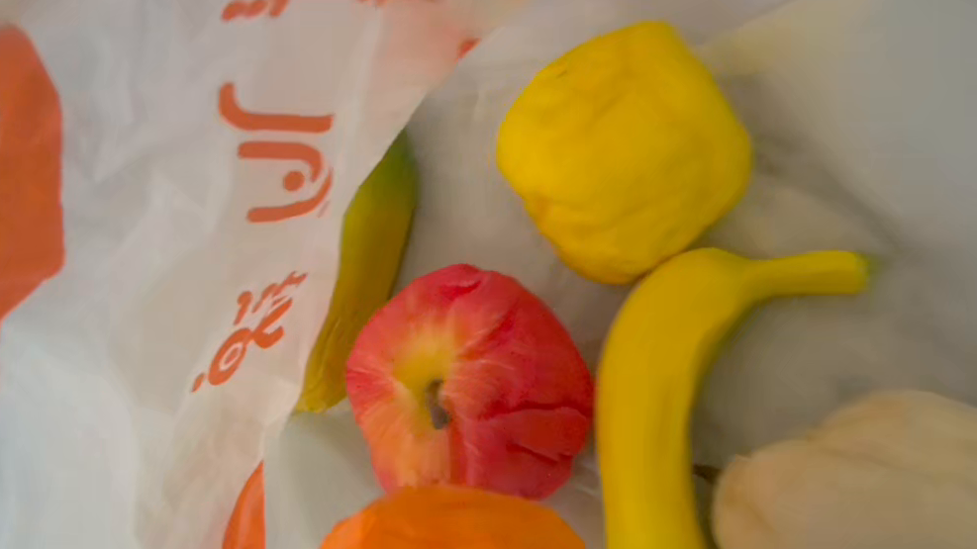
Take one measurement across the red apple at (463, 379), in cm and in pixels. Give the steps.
Actual size ≈ 7.0 cm
Endpoints: (346, 372), (593, 387)
Apparent size = √((593 − 346)² + (387 − 372)²) = 247 px
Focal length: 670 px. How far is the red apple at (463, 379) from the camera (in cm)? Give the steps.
Depth = focal length × actual size / apparent size = 670 × 7.0 / 247 = 19.0 cm
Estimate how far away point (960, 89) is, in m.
0.20
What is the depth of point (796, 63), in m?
0.22
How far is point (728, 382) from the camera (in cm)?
19.9
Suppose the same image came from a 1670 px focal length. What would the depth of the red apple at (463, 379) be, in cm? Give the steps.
Depth = focal length × actual size / apparent size = 1670 × 7.0 / 247 = 47.3 cm
